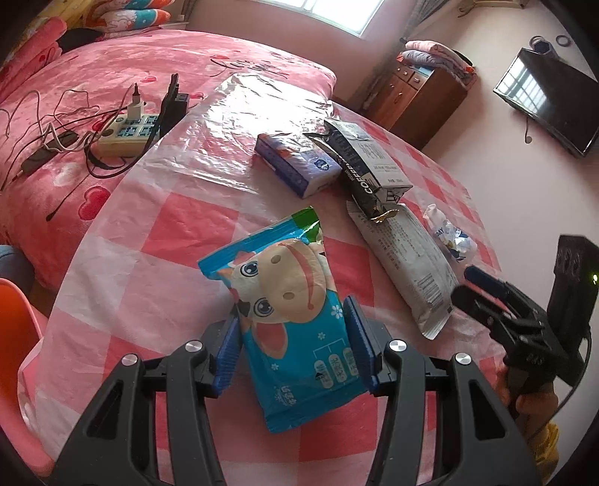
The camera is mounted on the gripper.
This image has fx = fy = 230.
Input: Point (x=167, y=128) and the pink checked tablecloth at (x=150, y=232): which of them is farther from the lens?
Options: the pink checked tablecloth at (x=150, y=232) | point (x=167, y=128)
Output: point (x=167, y=128)
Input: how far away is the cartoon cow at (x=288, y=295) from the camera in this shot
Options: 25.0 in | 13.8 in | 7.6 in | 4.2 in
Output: 4.2 in
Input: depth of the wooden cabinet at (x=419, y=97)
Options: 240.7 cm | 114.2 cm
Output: 114.2 cm
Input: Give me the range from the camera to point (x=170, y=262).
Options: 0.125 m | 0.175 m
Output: 0.125 m
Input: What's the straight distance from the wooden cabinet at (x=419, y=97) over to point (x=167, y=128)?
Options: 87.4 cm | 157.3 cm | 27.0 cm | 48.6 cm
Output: 157.3 cm
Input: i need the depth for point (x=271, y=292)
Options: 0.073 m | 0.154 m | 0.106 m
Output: 0.106 m
